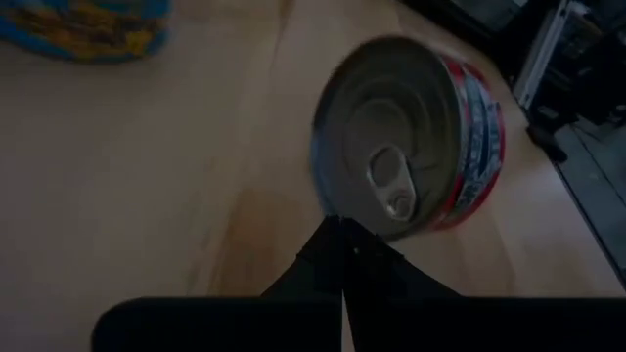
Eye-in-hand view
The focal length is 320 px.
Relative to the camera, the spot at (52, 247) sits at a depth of 3.8 inches.
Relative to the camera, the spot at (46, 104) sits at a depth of 4.7 inches.
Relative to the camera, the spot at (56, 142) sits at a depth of 4.5 inches.
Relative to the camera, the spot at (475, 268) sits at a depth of 7.5 inches.
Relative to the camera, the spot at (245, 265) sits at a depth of 4.9 inches.
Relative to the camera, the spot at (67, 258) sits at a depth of 3.8 inches.
